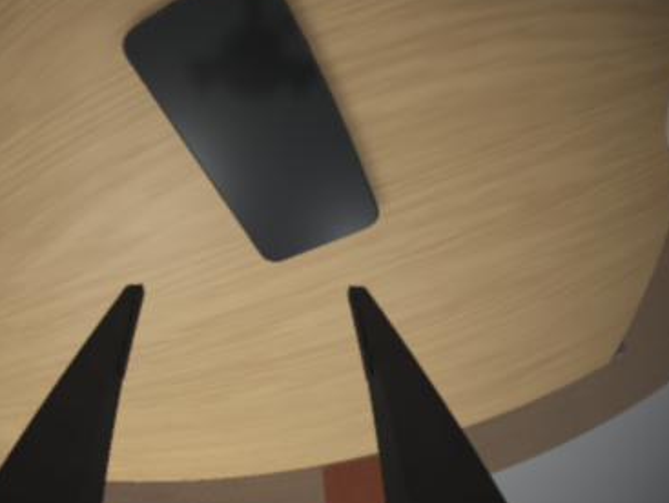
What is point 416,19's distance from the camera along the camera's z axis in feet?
0.512

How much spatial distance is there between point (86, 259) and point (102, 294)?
0.034 metres

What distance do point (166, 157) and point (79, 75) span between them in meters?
0.063

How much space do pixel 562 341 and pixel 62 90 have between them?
499mm

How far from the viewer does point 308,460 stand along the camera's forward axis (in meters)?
0.496

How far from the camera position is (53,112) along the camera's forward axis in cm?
14.7

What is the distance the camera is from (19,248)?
0.195m

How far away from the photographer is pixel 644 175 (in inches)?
9.72

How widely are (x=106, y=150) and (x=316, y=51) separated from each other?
0.386ft

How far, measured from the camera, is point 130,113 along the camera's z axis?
159 millimetres

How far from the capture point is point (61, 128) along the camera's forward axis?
6.06 inches

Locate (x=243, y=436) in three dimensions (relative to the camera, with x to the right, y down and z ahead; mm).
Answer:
(-99, 222, 414)

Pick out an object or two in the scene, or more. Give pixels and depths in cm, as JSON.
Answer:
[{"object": "phone", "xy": [256, 112], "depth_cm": 16.5}]

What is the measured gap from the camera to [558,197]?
24.4 centimetres

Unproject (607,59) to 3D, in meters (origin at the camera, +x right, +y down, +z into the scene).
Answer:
(0.179, -0.112, 0.180)
